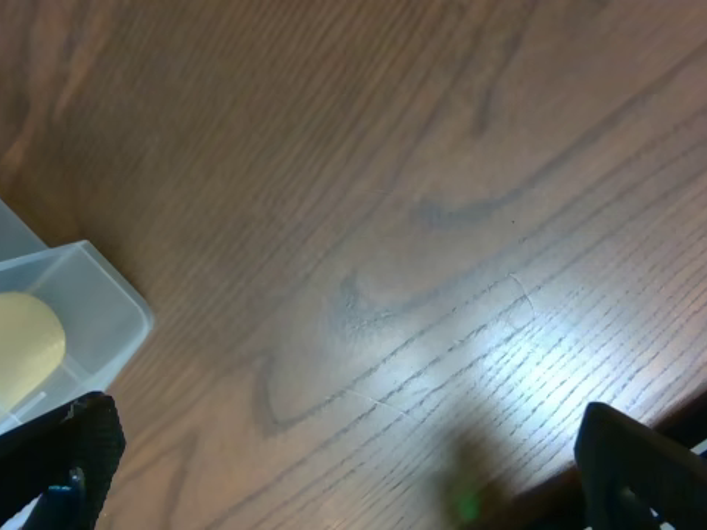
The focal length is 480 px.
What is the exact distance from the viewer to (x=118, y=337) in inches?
11.74

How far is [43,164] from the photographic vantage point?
26.8 centimetres

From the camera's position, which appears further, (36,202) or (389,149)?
(36,202)

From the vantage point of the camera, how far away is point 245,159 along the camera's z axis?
0.257 metres

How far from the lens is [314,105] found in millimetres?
246

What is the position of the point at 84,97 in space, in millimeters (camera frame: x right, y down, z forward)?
(-146, -91, 254)

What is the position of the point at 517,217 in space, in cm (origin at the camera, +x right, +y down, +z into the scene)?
(8.7, -2.5, 25.5)

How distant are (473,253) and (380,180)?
2.55 inches

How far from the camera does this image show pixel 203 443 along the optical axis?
1.054ft

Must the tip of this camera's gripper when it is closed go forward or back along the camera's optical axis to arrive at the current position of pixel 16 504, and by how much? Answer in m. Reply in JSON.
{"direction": "back", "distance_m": 0.028}

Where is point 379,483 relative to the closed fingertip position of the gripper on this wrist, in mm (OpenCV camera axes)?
(20, 111, 224)

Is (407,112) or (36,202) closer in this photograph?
(407,112)

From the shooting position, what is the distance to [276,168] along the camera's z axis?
25.8 centimetres

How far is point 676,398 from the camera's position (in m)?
0.280

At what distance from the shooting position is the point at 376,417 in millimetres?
302

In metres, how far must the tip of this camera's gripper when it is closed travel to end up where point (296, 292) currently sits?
0.188

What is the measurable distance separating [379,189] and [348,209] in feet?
0.066

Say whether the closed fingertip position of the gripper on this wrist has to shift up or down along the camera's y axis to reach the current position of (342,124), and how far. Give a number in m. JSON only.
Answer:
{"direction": "up", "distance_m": 0.107}

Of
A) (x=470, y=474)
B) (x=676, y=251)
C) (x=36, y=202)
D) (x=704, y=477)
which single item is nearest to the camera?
(x=704, y=477)

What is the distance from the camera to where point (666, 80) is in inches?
8.99

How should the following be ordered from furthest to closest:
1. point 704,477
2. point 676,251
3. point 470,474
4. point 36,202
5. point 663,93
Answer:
1. point 470,474
2. point 36,202
3. point 676,251
4. point 663,93
5. point 704,477

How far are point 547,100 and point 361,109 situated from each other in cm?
9.1

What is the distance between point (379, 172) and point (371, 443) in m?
0.173

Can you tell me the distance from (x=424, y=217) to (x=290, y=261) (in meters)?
0.079

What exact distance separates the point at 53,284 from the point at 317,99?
198 mm

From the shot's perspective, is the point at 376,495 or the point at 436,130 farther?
the point at 376,495

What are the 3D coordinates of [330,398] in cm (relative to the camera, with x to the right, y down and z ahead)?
(-1.4, 8.4, 30.1)
